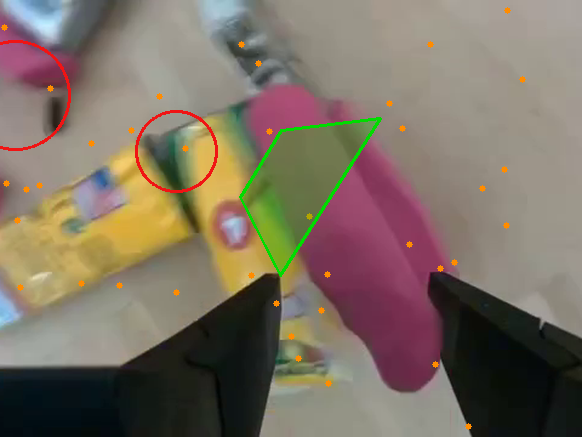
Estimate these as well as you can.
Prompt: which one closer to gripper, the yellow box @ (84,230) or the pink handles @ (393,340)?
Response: The pink handles.

